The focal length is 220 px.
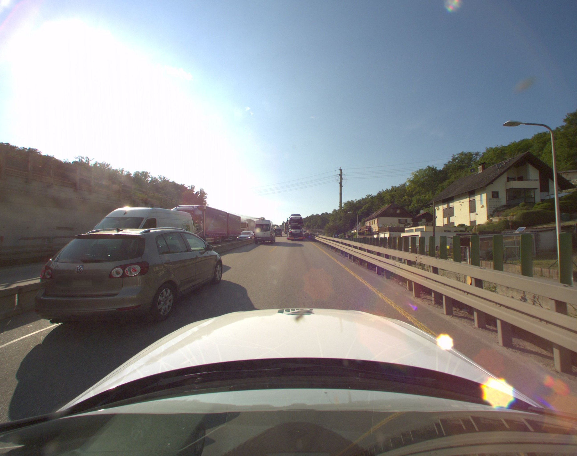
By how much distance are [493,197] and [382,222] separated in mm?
26935

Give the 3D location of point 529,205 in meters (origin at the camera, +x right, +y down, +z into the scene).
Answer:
(30.80, -2.72, 28.04)

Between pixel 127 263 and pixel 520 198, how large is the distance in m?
42.8

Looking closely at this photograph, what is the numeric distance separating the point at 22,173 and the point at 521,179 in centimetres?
5423

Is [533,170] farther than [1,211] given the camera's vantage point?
Yes

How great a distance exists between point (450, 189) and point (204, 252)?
49896 millimetres

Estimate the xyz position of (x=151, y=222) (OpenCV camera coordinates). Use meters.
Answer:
(-5.89, -0.19, 9.02)

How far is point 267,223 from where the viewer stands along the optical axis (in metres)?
22.7

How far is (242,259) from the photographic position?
11417 mm

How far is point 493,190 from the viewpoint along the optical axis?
31.4 meters

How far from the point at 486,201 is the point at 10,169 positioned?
47.9 metres

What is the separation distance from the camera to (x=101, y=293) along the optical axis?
261cm

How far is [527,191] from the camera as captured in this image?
104ft

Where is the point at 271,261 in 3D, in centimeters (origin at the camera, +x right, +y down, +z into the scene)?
(-103, 166, 1034)

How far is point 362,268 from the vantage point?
323 inches

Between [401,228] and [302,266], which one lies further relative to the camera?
[401,228]

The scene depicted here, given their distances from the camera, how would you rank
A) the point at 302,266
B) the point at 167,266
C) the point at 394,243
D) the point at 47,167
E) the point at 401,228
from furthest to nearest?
the point at 401,228 → the point at 47,167 → the point at 394,243 → the point at 302,266 → the point at 167,266

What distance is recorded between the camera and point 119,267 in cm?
287

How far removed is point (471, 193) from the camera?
3424cm

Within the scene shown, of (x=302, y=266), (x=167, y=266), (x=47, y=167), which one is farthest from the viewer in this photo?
(x=47, y=167)

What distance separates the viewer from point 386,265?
19.7 ft

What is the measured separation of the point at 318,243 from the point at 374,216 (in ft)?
138

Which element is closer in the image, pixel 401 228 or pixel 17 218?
pixel 17 218
